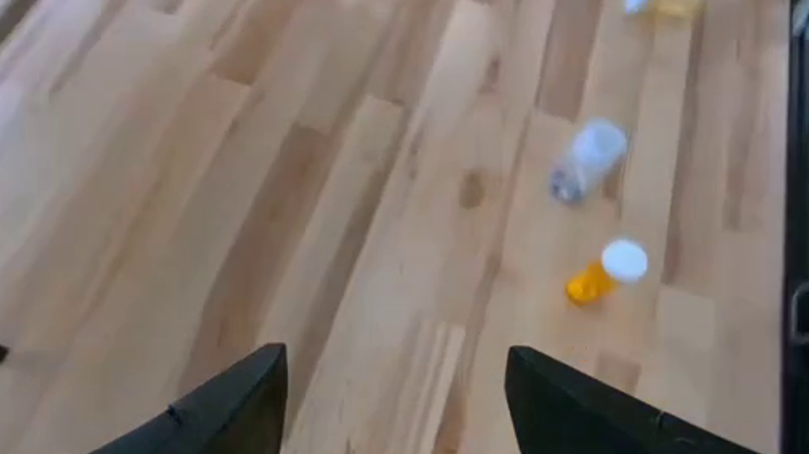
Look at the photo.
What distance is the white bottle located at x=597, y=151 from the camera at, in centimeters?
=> around 36.0 centimeters
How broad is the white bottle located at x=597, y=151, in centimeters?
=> around 3.2 centimeters
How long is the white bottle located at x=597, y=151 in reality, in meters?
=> around 0.070 meters
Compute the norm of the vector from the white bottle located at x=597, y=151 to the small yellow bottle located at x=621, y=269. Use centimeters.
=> around 9.1 centimeters
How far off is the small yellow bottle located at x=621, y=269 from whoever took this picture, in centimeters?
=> around 32.4 centimeters
